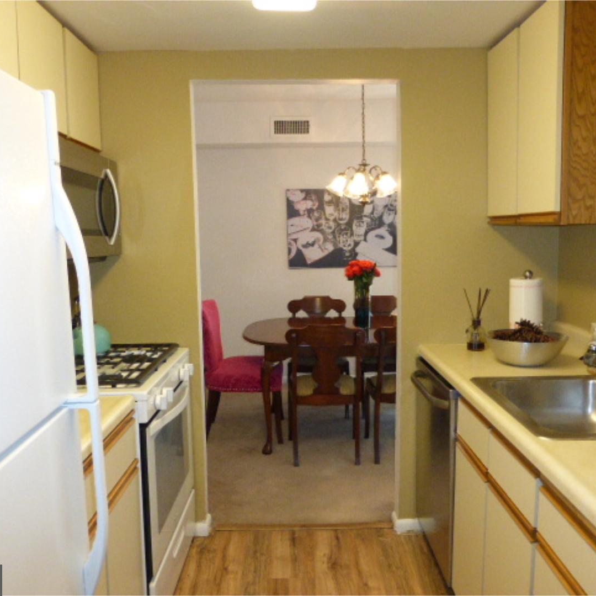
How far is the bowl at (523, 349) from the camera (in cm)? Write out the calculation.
Opposite edges: (488, 347), (566, 340)
True size ≈ 30.4 cm
Size in the image = sqrt((566 - 488)^2 + (347 - 340)^2) = 78 px
Focal length ≈ 570 px
Depth = focal length * true size / size in the image = 570 * 30.4 / 78 = 222.2 cm
